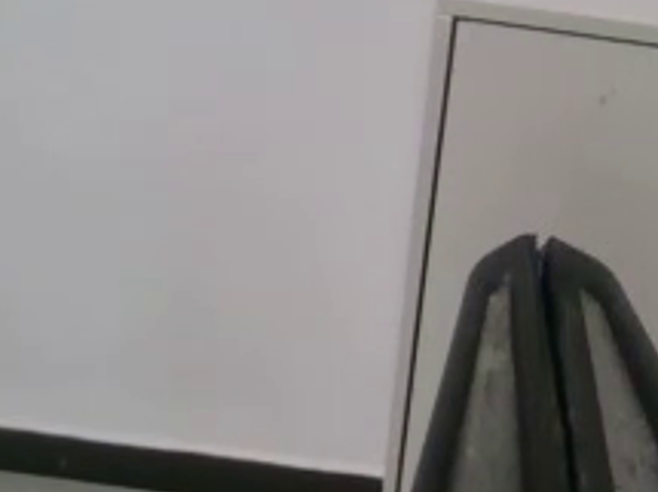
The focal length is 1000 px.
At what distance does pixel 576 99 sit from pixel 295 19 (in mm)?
343

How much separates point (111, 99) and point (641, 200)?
1.591 feet

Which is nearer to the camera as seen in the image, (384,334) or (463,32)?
(463,32)

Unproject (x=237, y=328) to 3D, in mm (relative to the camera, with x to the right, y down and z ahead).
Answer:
(-87, 80, 977)

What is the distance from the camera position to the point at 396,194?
0.85 m

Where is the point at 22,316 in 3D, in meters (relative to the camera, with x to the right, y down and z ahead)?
(-0.293, 0.070, 1.007)

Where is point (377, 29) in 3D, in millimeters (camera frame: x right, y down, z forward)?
(38, -165, 775)

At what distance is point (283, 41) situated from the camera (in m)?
0.79

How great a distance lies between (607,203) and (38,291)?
63.0 cm

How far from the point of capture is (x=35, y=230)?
37.12 inches

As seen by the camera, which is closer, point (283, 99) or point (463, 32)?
point (463, 32)

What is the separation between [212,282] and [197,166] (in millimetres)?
125

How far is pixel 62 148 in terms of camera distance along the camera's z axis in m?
0.88

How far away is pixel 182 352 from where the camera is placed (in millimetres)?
1003

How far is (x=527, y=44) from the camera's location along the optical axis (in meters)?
0.47

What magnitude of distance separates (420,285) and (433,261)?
1.6 centimetres

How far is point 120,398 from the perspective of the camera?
3.459 ft

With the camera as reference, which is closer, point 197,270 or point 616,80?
point 616,80

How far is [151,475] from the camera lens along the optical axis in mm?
1105

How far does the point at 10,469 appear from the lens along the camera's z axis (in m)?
1.13

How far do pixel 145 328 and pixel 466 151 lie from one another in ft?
1.83
